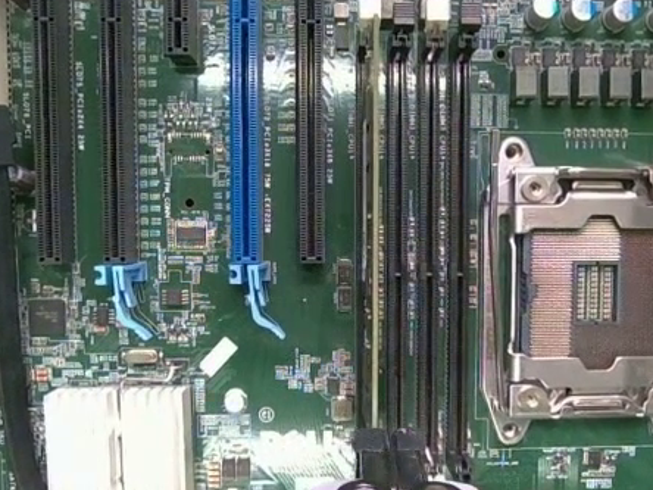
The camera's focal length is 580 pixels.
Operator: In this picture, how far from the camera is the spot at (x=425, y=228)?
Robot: 7.5 inches
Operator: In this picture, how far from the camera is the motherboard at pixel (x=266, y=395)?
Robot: 7.5 inches
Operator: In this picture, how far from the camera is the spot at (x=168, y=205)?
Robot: 7.5 inches
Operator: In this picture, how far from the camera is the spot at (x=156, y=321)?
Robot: 7.5 inches
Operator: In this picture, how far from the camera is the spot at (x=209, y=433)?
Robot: 7.5 inches
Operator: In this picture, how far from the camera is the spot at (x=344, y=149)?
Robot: 7.5 inches
